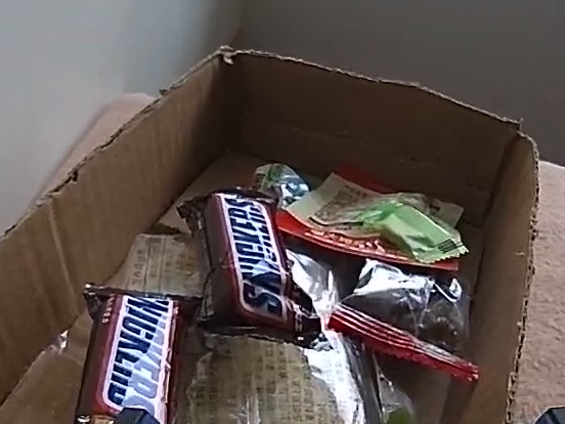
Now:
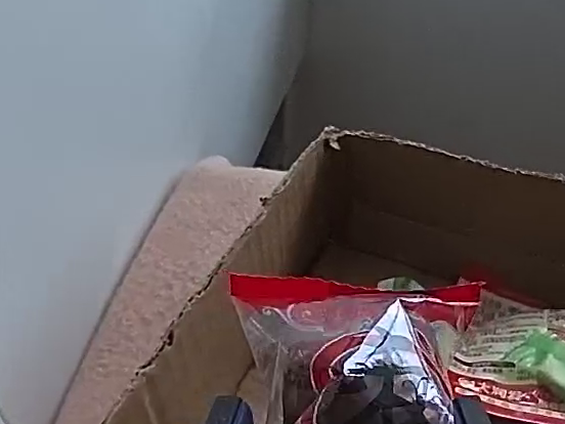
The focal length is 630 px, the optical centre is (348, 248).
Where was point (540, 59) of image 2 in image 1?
[461, 37]
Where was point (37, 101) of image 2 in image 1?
out of view
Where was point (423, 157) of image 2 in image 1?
[301, 70]
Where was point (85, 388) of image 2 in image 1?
hidden
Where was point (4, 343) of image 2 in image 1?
out of view
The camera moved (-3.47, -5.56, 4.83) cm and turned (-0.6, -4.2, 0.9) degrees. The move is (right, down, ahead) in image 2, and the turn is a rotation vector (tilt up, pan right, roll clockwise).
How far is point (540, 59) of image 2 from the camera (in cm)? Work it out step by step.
In image 1: (461, 37)
Lens distortion: too large to triangulate
Depth by eye ≈ 71.1 cm
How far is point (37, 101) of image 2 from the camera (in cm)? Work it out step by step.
In image 1: out of view, so can't triangulate
Depth by eye ≈ 19.2 cm
